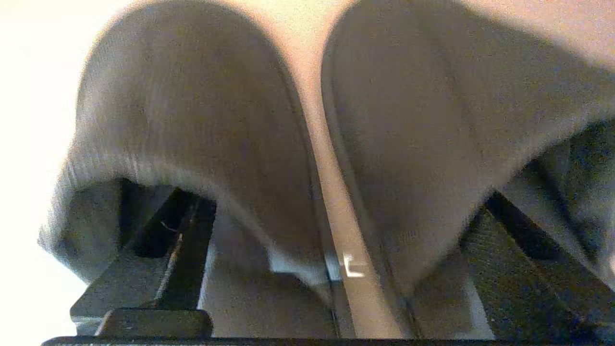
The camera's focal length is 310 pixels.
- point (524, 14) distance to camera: 0.19 metres.
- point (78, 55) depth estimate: 0.17 metres.
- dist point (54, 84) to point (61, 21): 0.04 metres.
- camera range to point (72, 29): 0.18 metres.
